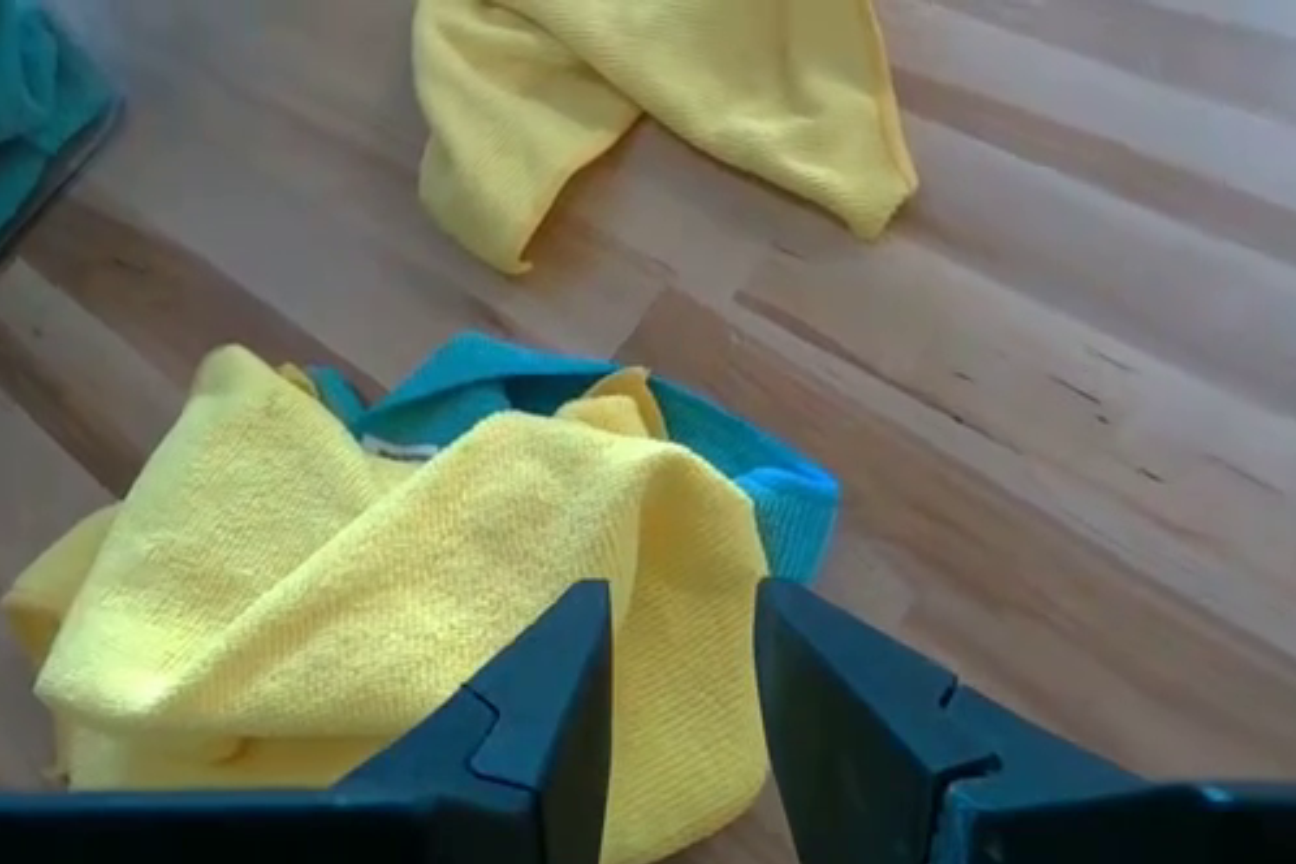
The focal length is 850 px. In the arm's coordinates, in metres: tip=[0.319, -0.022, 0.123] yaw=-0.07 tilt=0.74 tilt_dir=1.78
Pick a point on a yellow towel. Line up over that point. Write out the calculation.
Yellow towel: pixel (758, 74)
Spot straight below the gripper: (774, 699)
Offset right in the image ≈ 0.009 m
Offset up in the image ≈ 0.207 m
Image right, in the arm's axes = (cos(yaw), sin(yaw)) = (cos(-0.07), sin(-0.07)) = (0.998, -0.070)
Image up, in the arm's axes = (-sin(yaw), cos(yaw)) = (0.070, 0.998)
Move = offset right × image right + offset up × image up = 0.009 × (0.998, -0.070) + 0.207 × (0.070, 0.998) = (0.023, 0.206) m
Goal = tip + move = (0.319, -0.022) + (0.023, 0.206) = (0.342, 0.184) m
Distance to move = √(0.023² + 0.206²) = 0.207 m
Lined up before moving (within 0.02 m)? 0.207 ≥ 0.02, so no
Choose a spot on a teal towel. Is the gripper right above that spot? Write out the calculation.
Teal towel: pixel (485, 376)
Spot straight below the gripper: (774, 699)
Offset right in the image ≈ -0.080 m
Offset up in the image ≈ 0.096 m
Image right, in the arm's axes = (cos(yaw), sin(yaw)) = (cos(-0.07), sin(-0.07)) = (0.998, -0.070)
Image up, in the arm's axes = (-sin(yaw), cos(yaw)) = (0.070, 0.998)
Move = offset right × image right + offset up × image up = -0.080 × (0.998, -0.070) + 0.096 × (0.070, 0.998) = (-0.073, 0.101) m
Goal = tip + move = (0.319, -0.022) + (-0.073, 0.101) = (0.246, 0.079) m
Distance to move = √((-0.073)² + 0.101²) = 0.125 m
Lined up (within 0.02 m)? 0.125 ≥ 0.02, so no
